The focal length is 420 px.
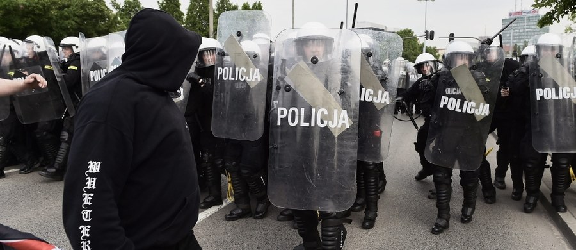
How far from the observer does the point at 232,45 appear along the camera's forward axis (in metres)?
4.07

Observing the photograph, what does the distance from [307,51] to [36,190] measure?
4.31 meters

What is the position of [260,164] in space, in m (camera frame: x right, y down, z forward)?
(-0.27, 0.39, 4.17)

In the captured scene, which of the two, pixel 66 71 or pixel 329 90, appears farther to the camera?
pixel 66 71

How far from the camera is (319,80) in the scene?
103 inches

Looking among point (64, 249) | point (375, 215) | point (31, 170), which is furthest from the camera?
point (31, 170)

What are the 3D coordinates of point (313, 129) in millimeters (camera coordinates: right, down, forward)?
(160, 30, 2578)

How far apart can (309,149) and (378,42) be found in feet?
6.20

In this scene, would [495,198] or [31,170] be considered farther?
[31,170]

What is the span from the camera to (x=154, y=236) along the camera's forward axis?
1.46m

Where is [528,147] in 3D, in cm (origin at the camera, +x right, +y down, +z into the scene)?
(255, 23, 443)

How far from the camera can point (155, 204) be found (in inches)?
57.2

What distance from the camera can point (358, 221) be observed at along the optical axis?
4285mm

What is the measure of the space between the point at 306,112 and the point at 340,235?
832 millimetres

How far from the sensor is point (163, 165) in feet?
4.82

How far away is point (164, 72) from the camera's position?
1512mm

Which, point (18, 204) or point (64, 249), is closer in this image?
point (64, 249)

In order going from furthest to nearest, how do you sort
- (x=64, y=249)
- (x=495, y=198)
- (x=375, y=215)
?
1. (x=495, y=198)
2. (x=375, y=215)
3. (x=64, y=249)

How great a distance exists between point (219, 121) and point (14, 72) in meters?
3.37

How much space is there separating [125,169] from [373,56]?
9.88 ft

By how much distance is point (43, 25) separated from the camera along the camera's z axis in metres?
18.7

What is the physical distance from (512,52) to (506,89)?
13.4 ft

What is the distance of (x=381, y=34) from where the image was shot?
4070 mm
